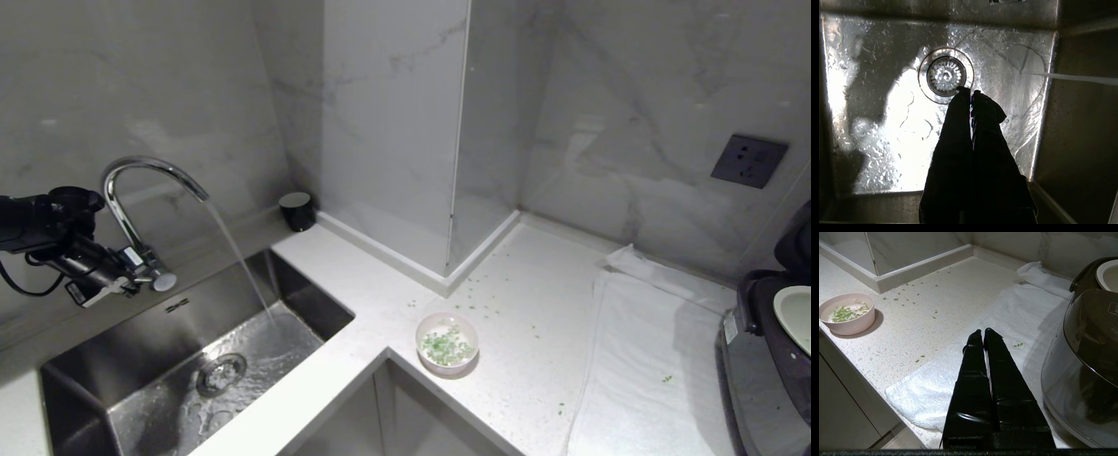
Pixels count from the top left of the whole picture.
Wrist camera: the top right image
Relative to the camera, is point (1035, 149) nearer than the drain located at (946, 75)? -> No.
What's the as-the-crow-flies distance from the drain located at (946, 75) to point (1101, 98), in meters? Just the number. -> 0.277
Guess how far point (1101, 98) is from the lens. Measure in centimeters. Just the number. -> 37.9
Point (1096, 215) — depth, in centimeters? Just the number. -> 39.9
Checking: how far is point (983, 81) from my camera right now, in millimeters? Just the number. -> 461
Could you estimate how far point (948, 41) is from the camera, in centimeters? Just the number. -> 41.5
